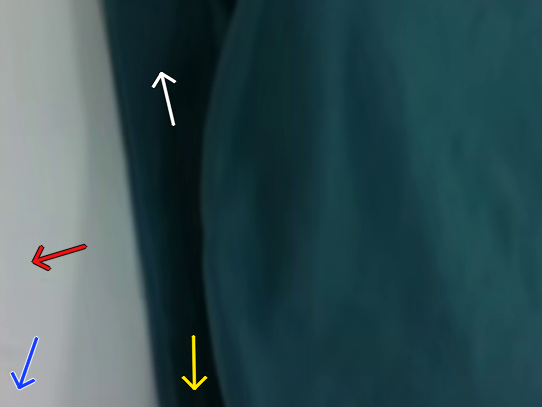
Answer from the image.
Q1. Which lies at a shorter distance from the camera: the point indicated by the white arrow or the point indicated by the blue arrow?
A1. The point indicated by the blue arrow

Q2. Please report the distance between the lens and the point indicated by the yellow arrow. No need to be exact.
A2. 8 in

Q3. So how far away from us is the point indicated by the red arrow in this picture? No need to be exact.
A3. 8 in

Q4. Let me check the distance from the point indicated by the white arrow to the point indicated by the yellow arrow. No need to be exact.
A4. 4 in

